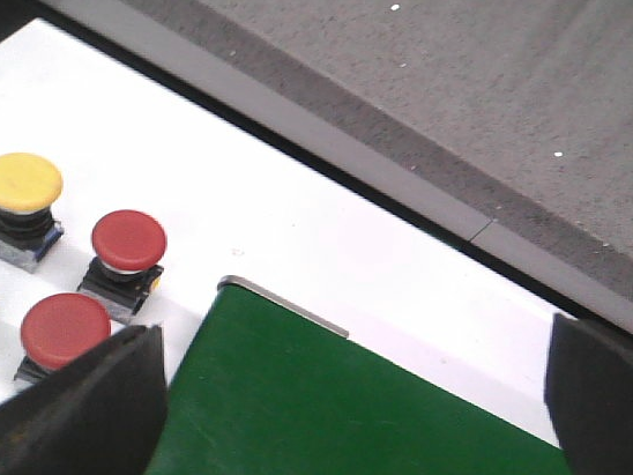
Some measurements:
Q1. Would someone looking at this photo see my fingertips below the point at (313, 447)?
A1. No.

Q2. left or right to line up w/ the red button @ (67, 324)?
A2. Easy: left.

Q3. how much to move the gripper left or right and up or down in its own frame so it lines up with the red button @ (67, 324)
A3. To line the gripper up with the red button @ (67, 324) in its own frame, it should move 13.4 centimetres to the left and 6.4 centimetres down.

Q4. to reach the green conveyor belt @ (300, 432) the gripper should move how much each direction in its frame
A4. To get to the green conveyor belt @ (300, 432): 2.7 centimetres to the left, 13.3 centimetres down and 14.7 centimetres forward.

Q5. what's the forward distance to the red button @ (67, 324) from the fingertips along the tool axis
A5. Something like 14.3 centimetres.

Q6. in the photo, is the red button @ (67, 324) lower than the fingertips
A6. No.

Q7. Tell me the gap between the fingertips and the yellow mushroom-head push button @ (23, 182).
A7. The gap is 26.3 centimetres.

